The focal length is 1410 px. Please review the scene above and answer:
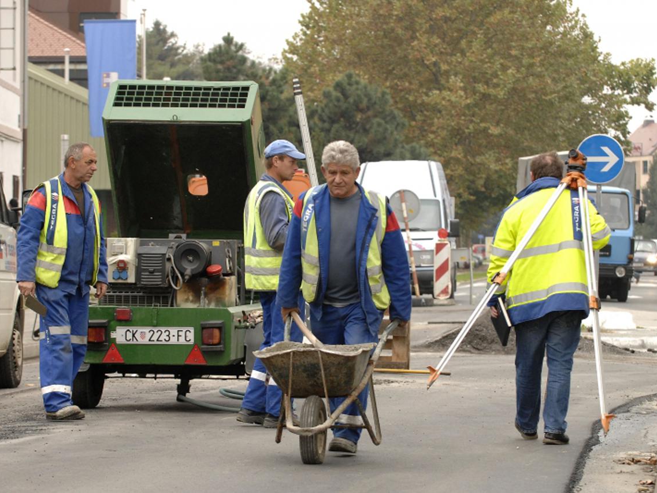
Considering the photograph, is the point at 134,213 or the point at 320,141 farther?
the point at 320,141

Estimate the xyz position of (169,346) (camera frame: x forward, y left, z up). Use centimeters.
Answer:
(1042, 118, -74)

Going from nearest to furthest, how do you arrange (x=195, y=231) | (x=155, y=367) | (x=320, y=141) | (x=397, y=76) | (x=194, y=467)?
(x=194, y=467) < (x=155, y=367) < (x=195, y=231) < (x=320, y=141) < (x=397, y=76)

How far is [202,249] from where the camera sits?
10.7 m

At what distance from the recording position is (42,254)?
9971mm

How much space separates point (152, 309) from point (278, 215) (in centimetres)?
152

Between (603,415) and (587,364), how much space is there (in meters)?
7.42

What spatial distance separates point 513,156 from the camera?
199ft

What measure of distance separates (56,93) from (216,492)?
1537 inches

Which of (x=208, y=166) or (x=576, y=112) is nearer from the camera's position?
(x=208, y=166)

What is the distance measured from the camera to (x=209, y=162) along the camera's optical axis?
39.1 feet

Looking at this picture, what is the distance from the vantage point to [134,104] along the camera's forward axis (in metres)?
11.5

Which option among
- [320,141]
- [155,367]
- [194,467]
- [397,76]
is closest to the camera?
[194,467]

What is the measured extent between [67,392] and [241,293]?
6.26 ft

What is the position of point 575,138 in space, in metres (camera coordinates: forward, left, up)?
(63.99, -11.24, 4.89)

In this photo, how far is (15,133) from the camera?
3276cm

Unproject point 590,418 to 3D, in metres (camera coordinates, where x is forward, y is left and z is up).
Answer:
(10.39, -1.94, -1.27)

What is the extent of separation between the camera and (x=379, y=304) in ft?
26.4

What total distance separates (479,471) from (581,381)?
6109mm

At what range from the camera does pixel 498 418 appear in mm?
10335

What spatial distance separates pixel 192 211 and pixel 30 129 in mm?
30319

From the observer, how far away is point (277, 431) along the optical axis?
7.89 metres
